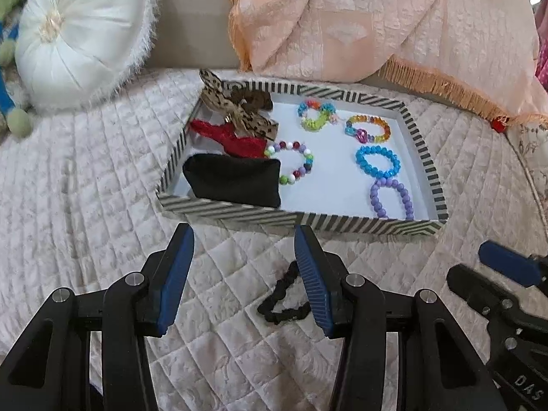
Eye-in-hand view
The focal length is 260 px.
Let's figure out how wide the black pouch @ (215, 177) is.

1.8 inches.

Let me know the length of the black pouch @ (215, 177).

3.9 inches.

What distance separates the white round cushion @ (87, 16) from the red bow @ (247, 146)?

15.3 inches.

